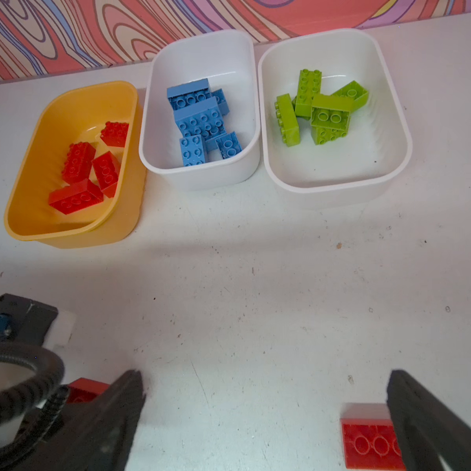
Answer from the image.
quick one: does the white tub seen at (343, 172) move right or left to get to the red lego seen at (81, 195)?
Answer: left
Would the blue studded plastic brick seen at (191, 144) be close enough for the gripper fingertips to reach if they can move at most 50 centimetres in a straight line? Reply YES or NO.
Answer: YES
